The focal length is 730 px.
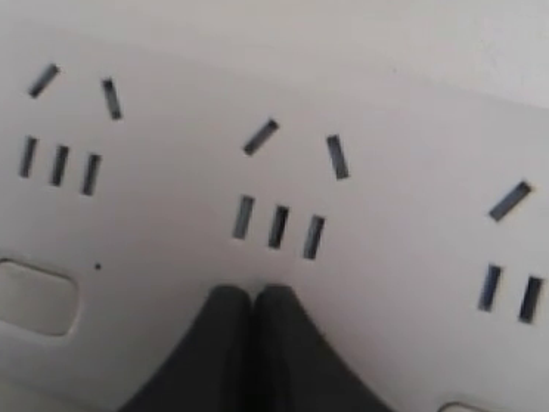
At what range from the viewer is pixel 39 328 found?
0.14 meters

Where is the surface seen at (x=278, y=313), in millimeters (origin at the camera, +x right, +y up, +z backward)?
(1, -16, -106)

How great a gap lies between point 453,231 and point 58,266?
0.234ft

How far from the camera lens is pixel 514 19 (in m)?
0.12

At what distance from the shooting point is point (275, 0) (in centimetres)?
12.8

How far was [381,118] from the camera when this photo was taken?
122mm

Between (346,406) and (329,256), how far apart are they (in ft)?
0.14

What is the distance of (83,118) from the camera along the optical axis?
13.2 centimetres

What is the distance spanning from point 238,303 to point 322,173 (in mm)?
28

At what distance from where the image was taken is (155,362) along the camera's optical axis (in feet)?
0.43

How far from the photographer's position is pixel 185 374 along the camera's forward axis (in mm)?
87

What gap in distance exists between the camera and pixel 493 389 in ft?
0.39

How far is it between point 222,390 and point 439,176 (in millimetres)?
55

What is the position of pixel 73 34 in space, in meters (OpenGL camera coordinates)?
(-0.037, 0.031, -0.131)

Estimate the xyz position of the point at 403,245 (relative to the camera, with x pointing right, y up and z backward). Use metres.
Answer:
(0.021, -0.007, -0.121)

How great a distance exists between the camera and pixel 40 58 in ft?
0.43

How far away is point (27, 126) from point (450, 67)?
7.7 cm

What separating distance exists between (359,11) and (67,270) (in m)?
0.07
